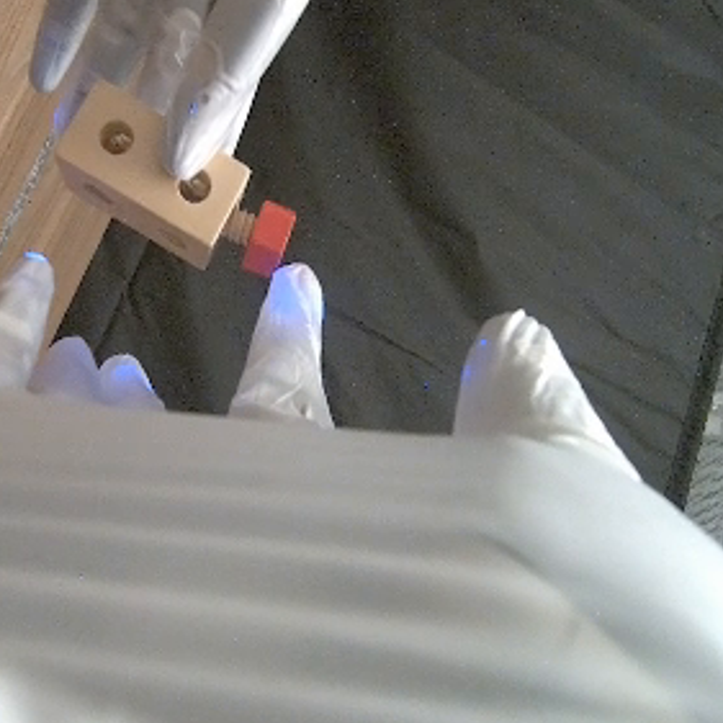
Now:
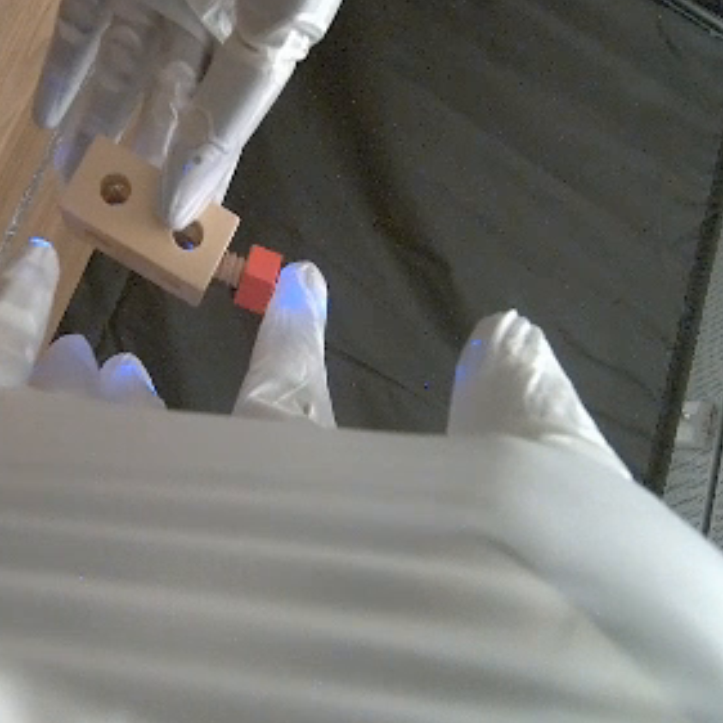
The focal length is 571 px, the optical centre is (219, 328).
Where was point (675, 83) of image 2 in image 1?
[717, 54]
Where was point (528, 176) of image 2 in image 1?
[560, 148]
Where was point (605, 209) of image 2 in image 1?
[640, 184]
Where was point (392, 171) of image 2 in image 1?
[418, 140]
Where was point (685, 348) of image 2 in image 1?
[720, 329]
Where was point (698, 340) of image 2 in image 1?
out of view
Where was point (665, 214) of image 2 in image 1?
[702, 190]
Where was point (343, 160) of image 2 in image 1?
[368, 129]
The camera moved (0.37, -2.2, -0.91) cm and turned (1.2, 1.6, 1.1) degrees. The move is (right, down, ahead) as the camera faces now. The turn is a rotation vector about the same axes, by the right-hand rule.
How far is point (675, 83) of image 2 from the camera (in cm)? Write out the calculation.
In image 1: (717, 54)
Lens distortion: small, but non-square pixels can throw off triangulation
Depth by eye ~ 91.2 cm
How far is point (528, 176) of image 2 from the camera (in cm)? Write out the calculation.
In image 1: (560, 148)
Lens distortion: small, but non-square pixels can throw off triangulation
Depth by eye ~ 84.3 cm
